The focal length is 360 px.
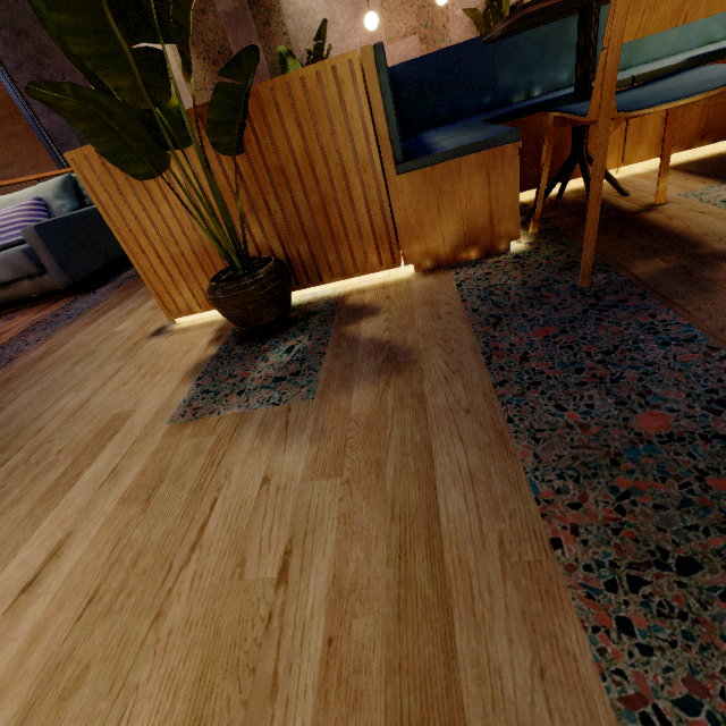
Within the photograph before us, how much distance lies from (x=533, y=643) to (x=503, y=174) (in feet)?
4.73

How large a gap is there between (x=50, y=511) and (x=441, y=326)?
1.23 metres

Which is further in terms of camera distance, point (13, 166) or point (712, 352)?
point (13, 166)

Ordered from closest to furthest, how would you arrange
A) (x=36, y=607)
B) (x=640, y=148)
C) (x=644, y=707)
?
(x=644, y=707), (x=36, y=607), (x=640, y=148)

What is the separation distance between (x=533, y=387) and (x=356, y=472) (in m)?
0.47

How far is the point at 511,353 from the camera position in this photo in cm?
99

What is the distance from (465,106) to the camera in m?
2.16

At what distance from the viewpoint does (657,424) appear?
0.70 m

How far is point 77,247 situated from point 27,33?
6.23m

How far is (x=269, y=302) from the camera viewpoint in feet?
4.45

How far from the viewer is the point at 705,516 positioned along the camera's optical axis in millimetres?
557

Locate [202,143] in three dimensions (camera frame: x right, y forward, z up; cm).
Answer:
(-56, 126, 76)

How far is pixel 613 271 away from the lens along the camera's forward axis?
1.20m

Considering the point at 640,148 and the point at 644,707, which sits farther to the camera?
the point at 640,148

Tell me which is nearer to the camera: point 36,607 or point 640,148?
point 36,607

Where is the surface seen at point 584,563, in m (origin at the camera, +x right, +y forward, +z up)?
(0.33, 0.55, -0.30)

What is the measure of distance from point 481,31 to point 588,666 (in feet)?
24.7

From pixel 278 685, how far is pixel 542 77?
284 cm

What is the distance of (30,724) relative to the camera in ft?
1.86

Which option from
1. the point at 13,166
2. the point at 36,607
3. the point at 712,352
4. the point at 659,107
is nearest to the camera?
the point at 36,607

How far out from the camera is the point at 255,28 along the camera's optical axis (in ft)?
19.2

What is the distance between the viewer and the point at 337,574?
630 mm

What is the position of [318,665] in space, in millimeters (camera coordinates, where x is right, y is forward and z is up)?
(-66, 531, -442)
